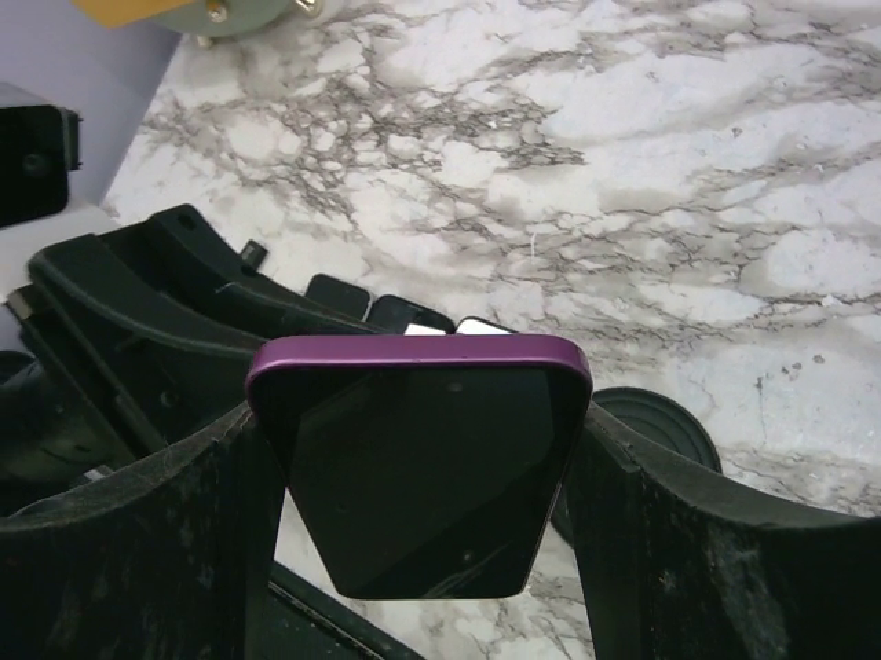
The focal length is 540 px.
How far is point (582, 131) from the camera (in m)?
0.420
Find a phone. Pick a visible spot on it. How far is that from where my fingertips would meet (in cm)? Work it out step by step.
Where the fingertips would meet: at (423, 404), depth: about 14.9 cm
Phone: at (423, 447), depth: about 12.2 cm
Ahead = object depth - fingertip depth = 12.2 - 14.9 = -2.7 cm
Right of the fingertips: about 0.1 cm
Down from the fingertips: about 0.6 cm
Total distance = sqrt(ahead^2 + right^2 + down^2) = sqrt((-2.7)^2 + 0.1^2 + 0.6^2) = 2.8 cm
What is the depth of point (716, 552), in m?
0.061
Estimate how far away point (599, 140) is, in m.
0.413
